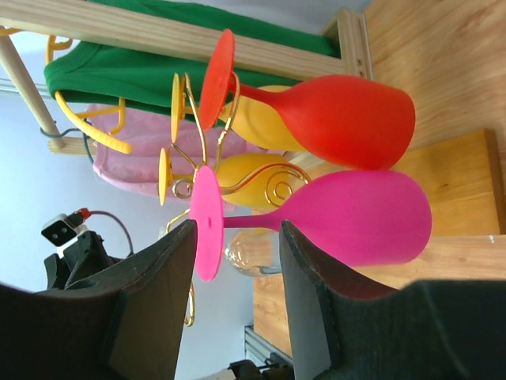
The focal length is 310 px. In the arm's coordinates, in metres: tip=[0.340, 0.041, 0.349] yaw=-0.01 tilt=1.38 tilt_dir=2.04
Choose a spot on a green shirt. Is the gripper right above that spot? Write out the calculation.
Green shirt: at (96, 73)
Spot straight below the gripper: right of the image
Error right in the image ≈ -0.237 m
Error up in the image ≈ 0.195 m
Image right, in the arm's axes = (cos(yaw), sin(yaw)) = (cos(-0.01), sin(-0.01)) = (1.000, -0.010)
Image up, in the arm's axes = (-sin(yaw), cos(yaw)) = (0.010, 1.000)
Move = error right × image right + error up × image up = -0.237 × (1.000, -0.010) + 0.195 × (0.010, 1.000) = (-0.235, 0.197) m
New position = tip + move = (0.340, 0.041) + (-0.235, 0.197) = (0.105, 0.238) m
Distance to move = √((-0.235)² + 0.197²) = 0.307 m
Lined up (within 0.02 m)? 0.307 ≥ 0.02, so no
